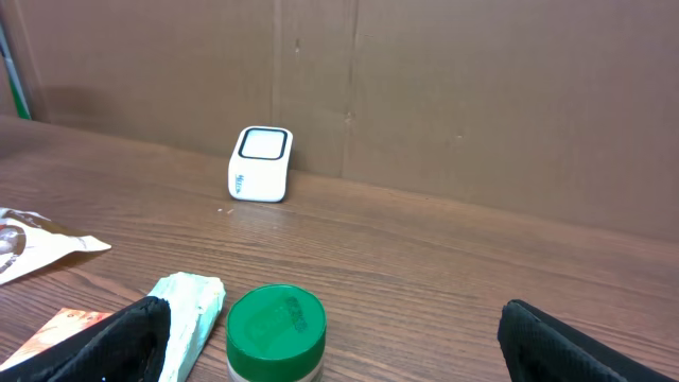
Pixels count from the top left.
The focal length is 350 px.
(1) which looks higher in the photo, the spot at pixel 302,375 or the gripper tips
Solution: the gripper tips
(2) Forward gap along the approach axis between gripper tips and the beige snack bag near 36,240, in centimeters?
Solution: 23.2 cm
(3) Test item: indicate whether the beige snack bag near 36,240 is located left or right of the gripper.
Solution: left
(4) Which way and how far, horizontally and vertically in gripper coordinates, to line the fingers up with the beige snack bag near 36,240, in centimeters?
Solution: left 32.0 cm, down 12.8 cm
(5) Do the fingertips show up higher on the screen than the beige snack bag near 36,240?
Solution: no
